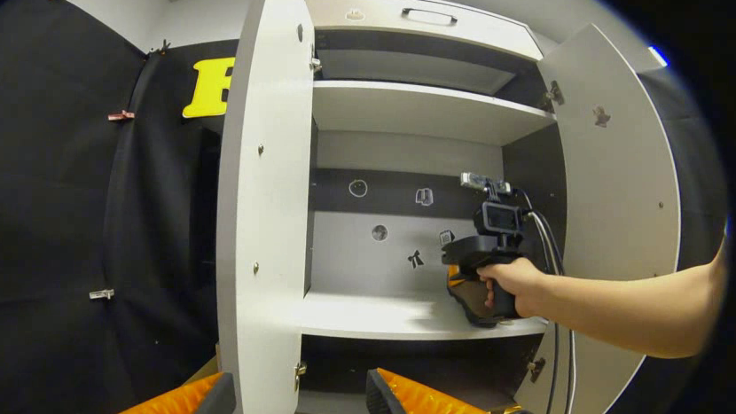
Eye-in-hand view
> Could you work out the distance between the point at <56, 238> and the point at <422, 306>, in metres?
0.987 metres
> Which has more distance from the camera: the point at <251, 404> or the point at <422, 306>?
the point at <422, 306>
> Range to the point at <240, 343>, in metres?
0.161 metres
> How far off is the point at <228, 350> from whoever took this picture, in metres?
0.154 metres
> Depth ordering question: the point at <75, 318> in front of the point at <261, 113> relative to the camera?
nope
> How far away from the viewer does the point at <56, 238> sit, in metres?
0.413 metres
